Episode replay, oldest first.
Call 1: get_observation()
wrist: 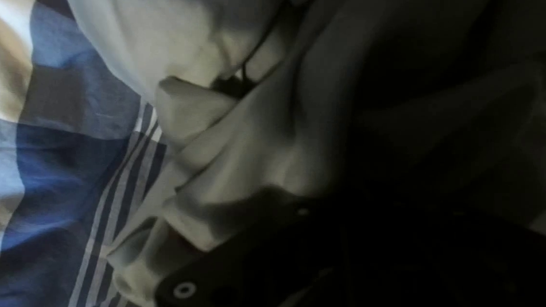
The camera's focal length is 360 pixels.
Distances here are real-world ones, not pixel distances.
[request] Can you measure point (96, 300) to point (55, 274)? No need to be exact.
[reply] Approx. 31 mm
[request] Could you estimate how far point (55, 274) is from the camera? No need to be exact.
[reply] Approx. 239 mm
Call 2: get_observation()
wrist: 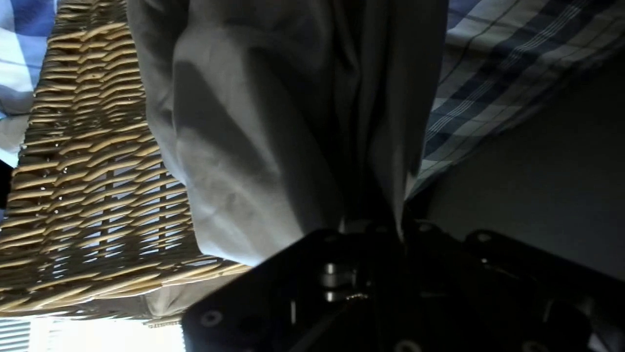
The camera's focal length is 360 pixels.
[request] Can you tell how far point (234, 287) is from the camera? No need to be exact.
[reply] Approx. 97 mm
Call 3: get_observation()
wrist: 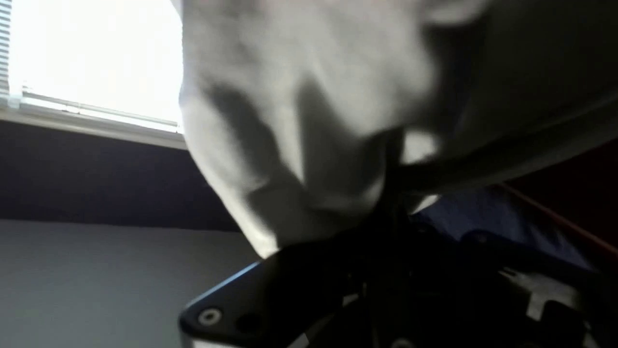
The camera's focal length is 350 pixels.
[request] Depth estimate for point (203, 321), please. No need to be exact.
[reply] Approx. 83 mm
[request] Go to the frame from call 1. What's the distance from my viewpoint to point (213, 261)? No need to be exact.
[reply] Approx. 96 mm
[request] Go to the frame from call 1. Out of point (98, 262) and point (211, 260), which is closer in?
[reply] Point (211, 260)
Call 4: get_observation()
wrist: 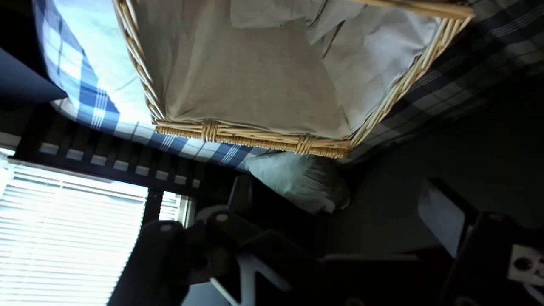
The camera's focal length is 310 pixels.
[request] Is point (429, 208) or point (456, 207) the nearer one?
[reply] Point (456, 207)
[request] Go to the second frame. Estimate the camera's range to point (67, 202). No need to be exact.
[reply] Approx. 320 mm
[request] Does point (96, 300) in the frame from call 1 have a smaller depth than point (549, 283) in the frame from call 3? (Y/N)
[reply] N
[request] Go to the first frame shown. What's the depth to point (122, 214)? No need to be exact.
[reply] Approx. 218 mm
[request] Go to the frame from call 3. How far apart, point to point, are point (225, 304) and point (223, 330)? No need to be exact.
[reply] Approx. 8 mm
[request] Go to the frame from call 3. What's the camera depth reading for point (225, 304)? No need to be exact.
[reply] Approx. 89 mm
